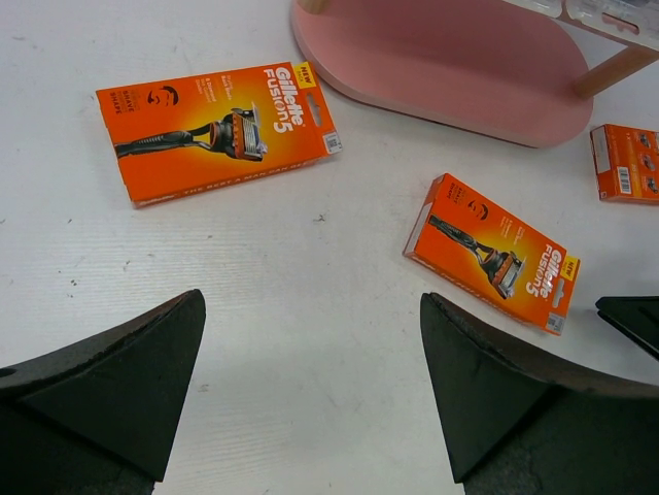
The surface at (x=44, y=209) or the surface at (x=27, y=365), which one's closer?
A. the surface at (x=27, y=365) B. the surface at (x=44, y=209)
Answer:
A
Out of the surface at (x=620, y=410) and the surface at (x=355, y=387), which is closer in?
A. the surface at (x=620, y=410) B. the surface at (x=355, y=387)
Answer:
A
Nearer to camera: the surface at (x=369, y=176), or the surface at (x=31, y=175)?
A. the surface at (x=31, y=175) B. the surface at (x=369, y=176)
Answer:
A
